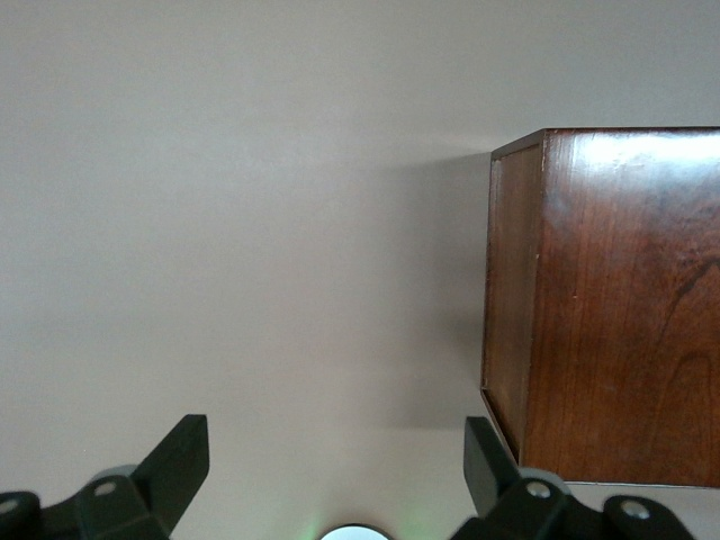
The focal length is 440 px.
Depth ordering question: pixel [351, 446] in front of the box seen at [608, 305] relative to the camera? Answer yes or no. no
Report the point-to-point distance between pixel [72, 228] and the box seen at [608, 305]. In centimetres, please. about 70.4 centimetres
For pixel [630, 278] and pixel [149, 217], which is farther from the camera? pixel [149, 217]
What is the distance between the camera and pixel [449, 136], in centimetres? about 58.3 centimetres
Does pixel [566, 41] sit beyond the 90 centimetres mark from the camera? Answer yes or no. no
